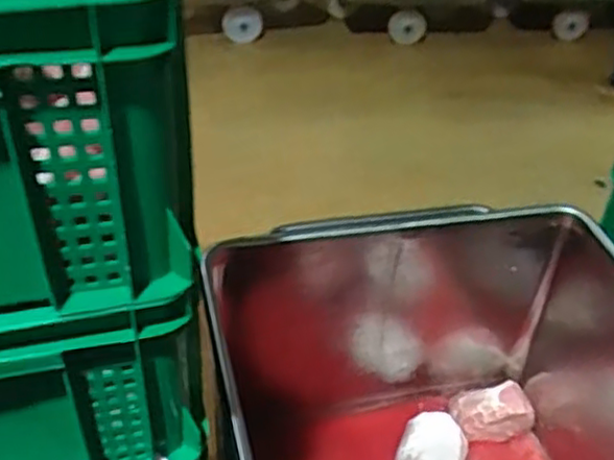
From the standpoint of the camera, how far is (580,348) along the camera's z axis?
4.712 ft

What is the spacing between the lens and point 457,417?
4.834 feet

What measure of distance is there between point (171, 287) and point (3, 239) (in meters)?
0.130

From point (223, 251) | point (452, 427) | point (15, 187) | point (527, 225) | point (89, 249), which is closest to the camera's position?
point (15, 187)

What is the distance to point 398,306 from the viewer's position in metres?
1.371

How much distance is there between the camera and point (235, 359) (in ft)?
4.405

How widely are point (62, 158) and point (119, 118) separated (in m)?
0.048

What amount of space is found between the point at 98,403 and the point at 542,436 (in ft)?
3.636

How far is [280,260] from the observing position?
3.872 feet

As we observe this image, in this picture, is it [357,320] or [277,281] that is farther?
[357,320]

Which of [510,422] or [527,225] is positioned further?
[510,422]

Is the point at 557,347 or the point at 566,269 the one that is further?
the point at 557,347

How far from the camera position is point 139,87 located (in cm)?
48.0

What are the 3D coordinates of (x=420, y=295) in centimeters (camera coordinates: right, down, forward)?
(21.5, 12.5, 136.6)

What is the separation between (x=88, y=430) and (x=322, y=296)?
0.642 m

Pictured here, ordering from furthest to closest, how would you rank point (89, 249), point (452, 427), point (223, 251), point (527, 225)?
point (452, 427), point (527, 225), point (223, 251), point (89, 249)

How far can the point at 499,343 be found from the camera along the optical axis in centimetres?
154.4

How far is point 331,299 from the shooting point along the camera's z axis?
129.9cm

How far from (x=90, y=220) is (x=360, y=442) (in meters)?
1.057

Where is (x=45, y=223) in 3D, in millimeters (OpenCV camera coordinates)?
(-189, -5, 526)

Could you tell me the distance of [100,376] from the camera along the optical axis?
640 mm

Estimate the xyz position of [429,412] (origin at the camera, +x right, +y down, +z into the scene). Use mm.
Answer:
(252, 376, 1479)

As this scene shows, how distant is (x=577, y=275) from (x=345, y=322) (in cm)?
43.7
